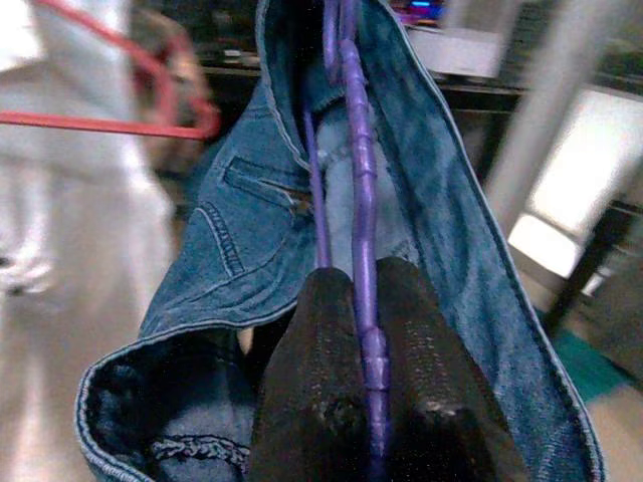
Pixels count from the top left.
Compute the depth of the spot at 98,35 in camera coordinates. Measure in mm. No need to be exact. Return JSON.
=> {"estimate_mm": 341}
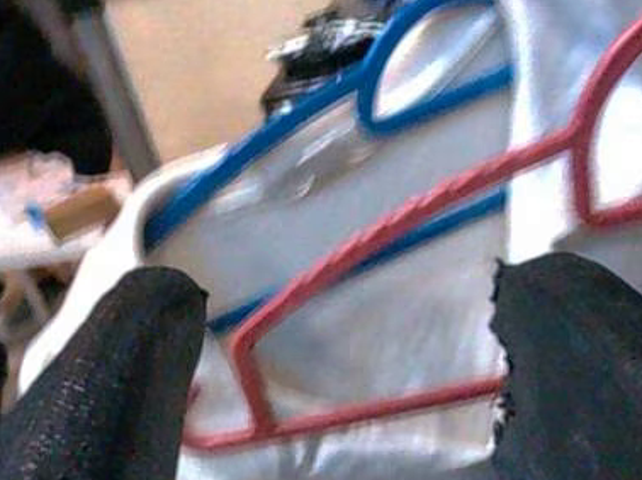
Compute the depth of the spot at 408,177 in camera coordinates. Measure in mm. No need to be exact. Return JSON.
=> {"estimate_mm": 264}
